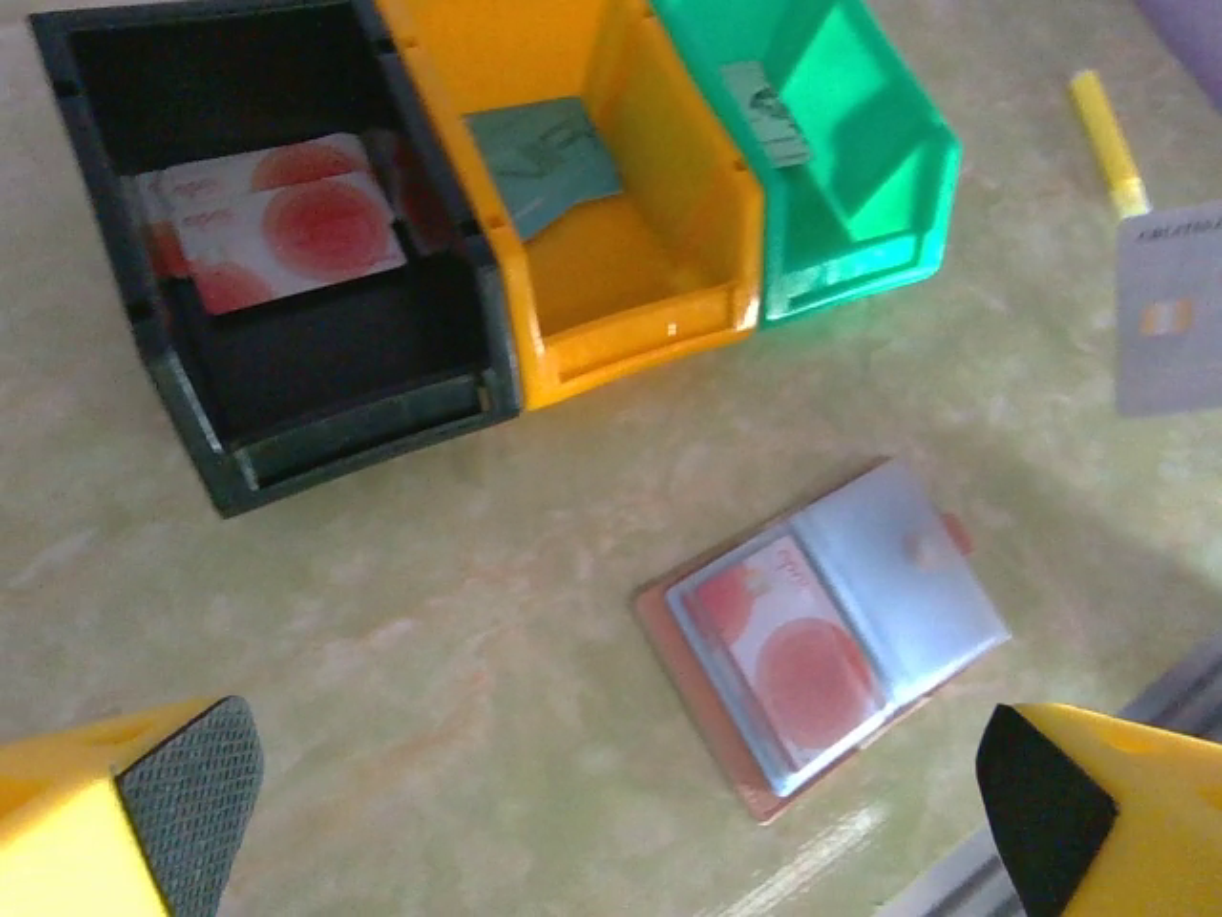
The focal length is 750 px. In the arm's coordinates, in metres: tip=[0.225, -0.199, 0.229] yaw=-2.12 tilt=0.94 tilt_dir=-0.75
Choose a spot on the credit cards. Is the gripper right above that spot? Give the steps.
Credit cards: at (287, 235)
Spot straight below the gripper: (476, 745)
Offset right in the image ≈ -0.102 m
Offset up in the image ≈ 0.206 m
Image right, in the arm's axes = (cos(yaw), sin(yaw)) = (cos(-2.12), sin(-2.12)) = (-0.522, -0.853)
Image up, in the arm's axes = (-sin(yaw), cos(yaw)) = (0.853, -0.522)
Move = offset right × image right + offset up × image up = -0.102 × (-0.522, -0.853) + 0.206 × (0.853, -0.522) = (0.229, -0.021) m
Target = tip + move = (0.225, -0.199) + (0.229, -0.021) = (0.454, -0.220) m
Length of the move = √(0.229² + (-0.021)²) = 0.230 m
Lined up (within 0.02 m)? 0.230 ≥ 0.02, so no
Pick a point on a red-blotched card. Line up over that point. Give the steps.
Red-blotched card: at (793, 640)
Spot straight below the gripper: (476, 745)
Offset right in the image ≈ 0.131 m
Offset up in the image ≈ 0.045 m
Image right, in the arm's axes = (cos(yaw), sin(yaw)) = (cos(-2.12), sin(-2.12)) = (-0.522, -0.853)
Image up, in the arm's axes = (-sin(yaw), cos(yaw)) = (0.853, -0.522)
Move = offset right × image right + offset up × image up = 0.131 × (-0.522, -0.853) + 0.045 × (0.853, -0.522) = (-0.030, -0.135) m
Target = tip + move = (0.225, -0.199) + (-0.030, -0.135) = (0.195, -0.334) m
Length of the move = √((-0.030)² + (-0.135)²) = 0.138 m
Already lined up (within 0.02 m)? 0.138 ≥ 0.02, so no
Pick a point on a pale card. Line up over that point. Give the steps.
Pale card: at (1169, 306)
Spot straight below the gripper: (476, 745)
Offset right in the image ≈ 0.153 m
Offset up in the image ≈ 0.103 m
Image right, in the arm's axes = (cos(yaw), sin(yaw)) = (cos(-2.12), sin(-2.12)) = (-0.522, -0.853)
Image up, in the arm's axes = (-sin(yaw), cos(yaw)) = (0.853, -0.522)
Move = offset right × image right + offset up × image up = 0.153 × (-0.522, -0.853) + 0.103 × (0.853, -0.522) = (0.008, -0.184) m
Target = tip + move = (0.225, -0.199) + (0.008, -0.184) = (0.233, -0.383) m
Length of the move = √(0.008² + (-0.184)²) = 0.184 m
Already lined up (within 0.02 m)? 0.184 ≥ 0.02, so no
